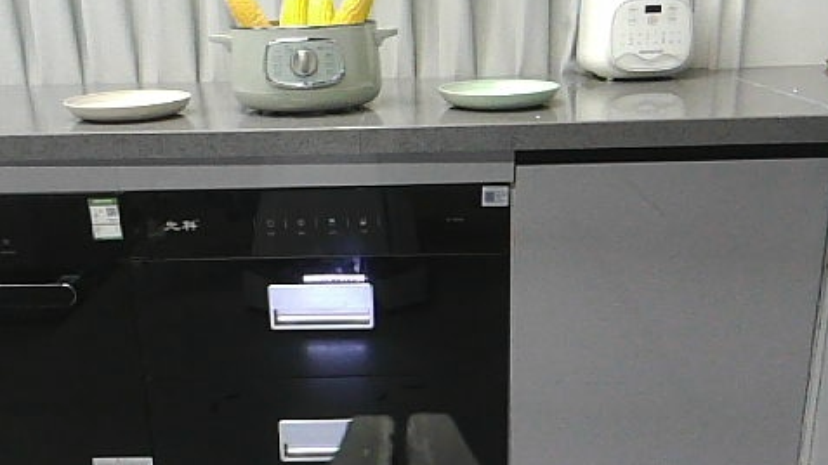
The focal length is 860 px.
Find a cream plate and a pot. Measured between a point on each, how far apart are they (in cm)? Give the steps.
Cream plate: at (127, 104), depth ≈ 141.8 cm
Pot: at (289, 66), depth ≈ 128.7 cm
Gap in the image plane ≈ 28.5 cm
Depth gap = 141.8 - 128.7 = 13.1 cm
Total distance = √(gap in the image plane² + depth gap²) = √(28.5² + 13.1²) = 31.4 cm
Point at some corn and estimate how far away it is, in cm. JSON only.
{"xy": [354, 9], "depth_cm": 134.2}
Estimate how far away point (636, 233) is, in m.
1.277
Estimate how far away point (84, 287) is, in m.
1.326
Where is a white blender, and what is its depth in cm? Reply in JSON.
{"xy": [636, 0], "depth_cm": 156.4}
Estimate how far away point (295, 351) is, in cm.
136.0
